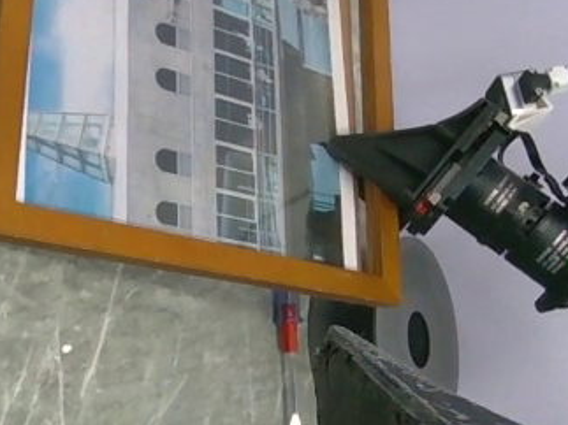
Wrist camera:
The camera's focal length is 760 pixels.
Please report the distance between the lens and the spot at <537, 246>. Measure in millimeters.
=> 591 millimeters
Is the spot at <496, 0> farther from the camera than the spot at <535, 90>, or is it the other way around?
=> the spot at <496, 0>
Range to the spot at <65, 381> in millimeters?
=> 448 millimeters
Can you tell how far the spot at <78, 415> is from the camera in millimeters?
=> 453 millimeters
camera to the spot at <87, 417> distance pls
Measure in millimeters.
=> 459 millimeters
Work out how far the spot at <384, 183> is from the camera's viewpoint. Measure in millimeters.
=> 612 millimeters
